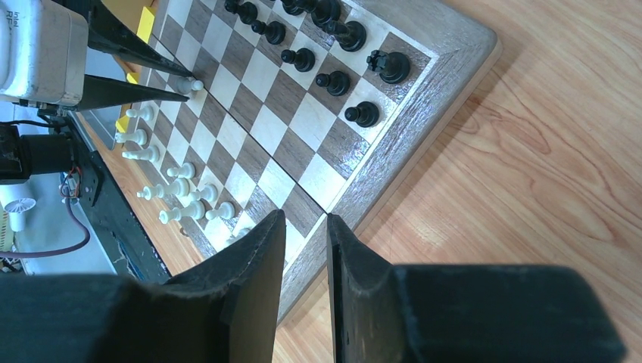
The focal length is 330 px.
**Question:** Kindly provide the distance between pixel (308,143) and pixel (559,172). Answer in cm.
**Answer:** 14.9 cm

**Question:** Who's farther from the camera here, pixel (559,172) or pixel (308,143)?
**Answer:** Pixel (308,143)

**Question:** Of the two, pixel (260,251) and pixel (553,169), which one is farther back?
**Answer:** Pixel (553,169)

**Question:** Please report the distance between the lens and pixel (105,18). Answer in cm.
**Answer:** 20.4 cm

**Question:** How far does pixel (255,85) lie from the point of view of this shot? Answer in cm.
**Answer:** 25.3 cm

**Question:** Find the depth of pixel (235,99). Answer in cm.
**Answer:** 26.8 cm

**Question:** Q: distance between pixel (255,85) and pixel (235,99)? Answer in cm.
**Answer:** 2.6 cm

